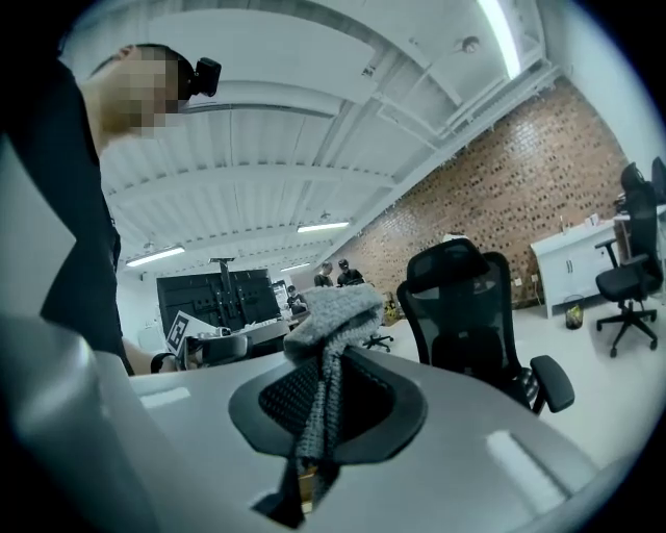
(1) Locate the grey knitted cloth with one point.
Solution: (x=332, y=313)
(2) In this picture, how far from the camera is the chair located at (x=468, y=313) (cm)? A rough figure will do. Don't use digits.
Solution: fifty-two centimetres
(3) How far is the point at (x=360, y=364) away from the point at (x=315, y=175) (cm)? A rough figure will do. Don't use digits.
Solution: two hundred forty-one centimetres
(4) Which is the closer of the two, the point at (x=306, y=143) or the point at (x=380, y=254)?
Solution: the point at (x=306, y=143)
